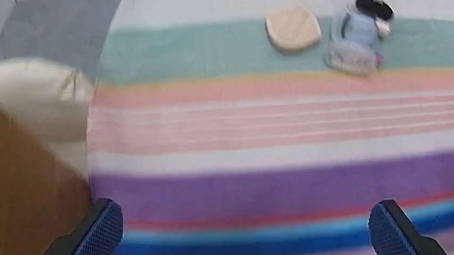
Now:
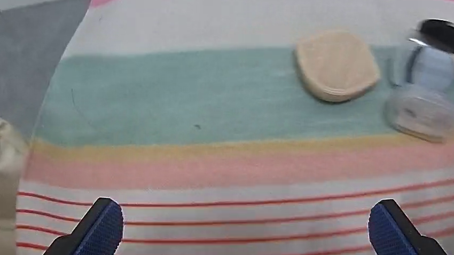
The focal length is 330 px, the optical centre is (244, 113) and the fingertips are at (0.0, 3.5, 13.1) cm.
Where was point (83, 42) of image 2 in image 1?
[122, 20]
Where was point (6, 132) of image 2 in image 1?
[79, 76]
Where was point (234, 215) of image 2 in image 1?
[226, 118]
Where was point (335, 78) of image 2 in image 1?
[290, 36]
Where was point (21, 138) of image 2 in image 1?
[88, 80]
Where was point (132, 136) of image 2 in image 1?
[161, 75]
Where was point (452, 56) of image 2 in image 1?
[375, 21]
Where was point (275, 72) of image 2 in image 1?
[253, 33]
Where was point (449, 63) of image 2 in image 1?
[373, 25]
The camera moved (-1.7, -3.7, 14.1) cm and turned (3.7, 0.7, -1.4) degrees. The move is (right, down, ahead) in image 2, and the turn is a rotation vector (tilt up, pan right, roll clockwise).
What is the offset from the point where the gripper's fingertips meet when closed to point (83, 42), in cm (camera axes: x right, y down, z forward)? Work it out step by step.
Same point in image 1: (122, 20)
Lens distortion: too large to triangulate
Estimated depth ≈ 27.6 cm
Right of the camera ≈ -15.1 cm
Down from the camera ≈ -6.6 cm
From the fingertips = (right, down, depth) - fingertips = (-15.1, -6.6, 27.6) - (0.0, 3.5, 13.1) = (-15.1, -10.1, 14.5) cm
Between the fingers? no
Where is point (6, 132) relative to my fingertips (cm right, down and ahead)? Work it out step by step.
Same point in image 1: (79, 76)
Lens distortion: too large to triangulate
Estimated depth ≈ 19.0 cm
Right of the camera ≈ -17.1 cm
Down from the camera ≈ 1.4 cm
From the fingertips = (right, down, depth) - fingertips = (-17.1, 1.4, 19.0) - (0.0, 3.5, 13.1) = (-17.1, -2.1, 5.9) cm
Between the fingers? no
